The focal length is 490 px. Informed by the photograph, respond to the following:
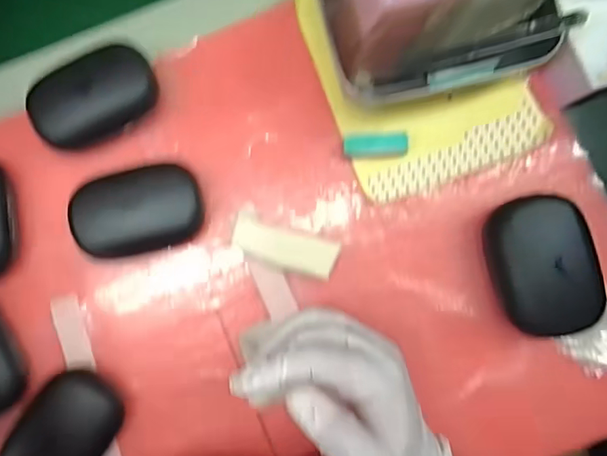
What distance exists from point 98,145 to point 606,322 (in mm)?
345

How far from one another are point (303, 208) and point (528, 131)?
0.496 feet

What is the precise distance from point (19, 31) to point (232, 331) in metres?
0.322

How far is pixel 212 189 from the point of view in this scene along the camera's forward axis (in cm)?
32.9

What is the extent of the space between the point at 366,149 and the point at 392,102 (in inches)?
1.35

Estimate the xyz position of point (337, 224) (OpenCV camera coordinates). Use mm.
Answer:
(21, -2, 332)

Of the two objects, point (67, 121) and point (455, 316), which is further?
point (455, 316)

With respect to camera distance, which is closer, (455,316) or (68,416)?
(68,416)

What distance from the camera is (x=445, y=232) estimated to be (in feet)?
1.113

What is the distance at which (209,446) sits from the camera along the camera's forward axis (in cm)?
32.4

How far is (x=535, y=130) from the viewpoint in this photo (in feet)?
1.104

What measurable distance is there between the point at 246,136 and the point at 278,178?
0.036 m

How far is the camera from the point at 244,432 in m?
0.326

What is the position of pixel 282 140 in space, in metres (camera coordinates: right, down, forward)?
(-0.016, -0.060, 0.336)

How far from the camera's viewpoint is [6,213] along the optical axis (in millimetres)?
297

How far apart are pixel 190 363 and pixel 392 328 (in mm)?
136

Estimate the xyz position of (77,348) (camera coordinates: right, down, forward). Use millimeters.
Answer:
(-154, 81, 315)

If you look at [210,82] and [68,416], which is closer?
[68,416]

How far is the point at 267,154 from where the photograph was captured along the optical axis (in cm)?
33.5

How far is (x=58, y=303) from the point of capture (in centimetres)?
31.5

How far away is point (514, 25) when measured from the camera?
308 millimetres
